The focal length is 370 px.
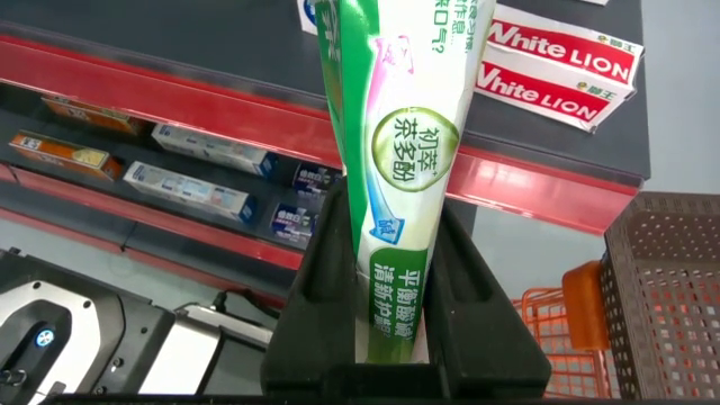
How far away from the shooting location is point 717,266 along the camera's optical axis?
363 millimetres

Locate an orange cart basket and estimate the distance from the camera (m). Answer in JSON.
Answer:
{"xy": [574, 326], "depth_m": 0.382}

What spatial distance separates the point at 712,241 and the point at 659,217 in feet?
0.236

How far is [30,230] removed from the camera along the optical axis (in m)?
1.324

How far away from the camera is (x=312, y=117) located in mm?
275

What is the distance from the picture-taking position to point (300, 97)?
0.270 meters

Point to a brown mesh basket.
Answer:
[664, 293]

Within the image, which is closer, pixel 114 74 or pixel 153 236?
pixel 114 74

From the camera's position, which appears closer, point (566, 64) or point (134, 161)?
point (566, 64)

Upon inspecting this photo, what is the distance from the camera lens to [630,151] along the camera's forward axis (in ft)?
0.829

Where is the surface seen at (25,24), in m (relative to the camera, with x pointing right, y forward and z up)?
(-0.264, 0.291, 0.142)

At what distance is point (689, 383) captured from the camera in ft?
1.066

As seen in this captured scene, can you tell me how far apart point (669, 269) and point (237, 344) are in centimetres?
44.0

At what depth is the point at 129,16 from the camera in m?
0.298

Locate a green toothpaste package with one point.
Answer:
(394, 124)

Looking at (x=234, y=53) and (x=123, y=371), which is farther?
(x=123, y=371)

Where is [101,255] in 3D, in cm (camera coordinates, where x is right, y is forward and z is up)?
(-90.5, 129.0, -19.0)

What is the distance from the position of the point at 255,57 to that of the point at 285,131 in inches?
2.40

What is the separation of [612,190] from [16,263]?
59.9 centimetres

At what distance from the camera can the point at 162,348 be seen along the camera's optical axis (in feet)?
1.209
